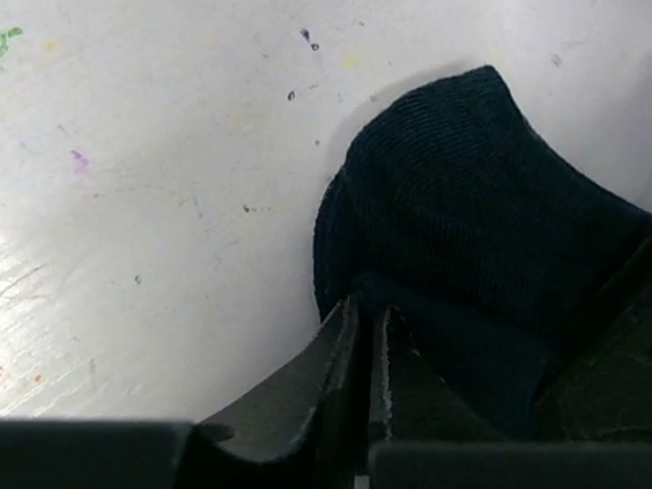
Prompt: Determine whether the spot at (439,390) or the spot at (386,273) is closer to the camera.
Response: the spot at (439,390)

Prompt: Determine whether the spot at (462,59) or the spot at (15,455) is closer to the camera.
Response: the spot at (15,455)

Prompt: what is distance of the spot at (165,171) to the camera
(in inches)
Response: 6.1 inches

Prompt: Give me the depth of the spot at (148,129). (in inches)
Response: 6.1 inches

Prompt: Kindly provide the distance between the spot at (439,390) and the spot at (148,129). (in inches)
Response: 3.9 inches

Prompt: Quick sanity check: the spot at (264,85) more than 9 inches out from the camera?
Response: no

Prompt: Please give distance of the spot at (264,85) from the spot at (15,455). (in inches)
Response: 5.4 inches

